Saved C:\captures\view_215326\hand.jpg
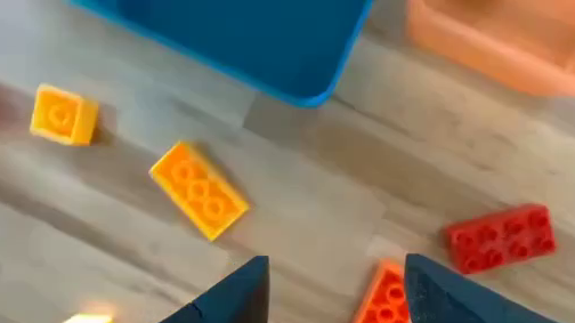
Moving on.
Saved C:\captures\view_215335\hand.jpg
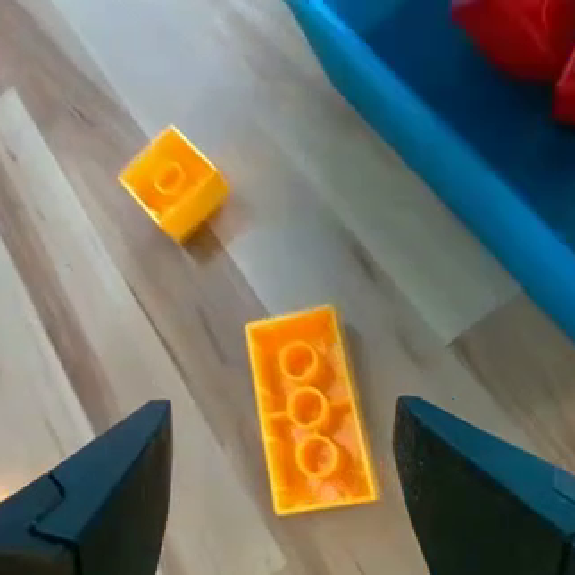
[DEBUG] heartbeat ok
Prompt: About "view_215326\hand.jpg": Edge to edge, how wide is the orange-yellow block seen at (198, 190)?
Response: 39 millimeters

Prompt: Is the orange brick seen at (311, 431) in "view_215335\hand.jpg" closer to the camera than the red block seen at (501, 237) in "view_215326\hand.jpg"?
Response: Yep

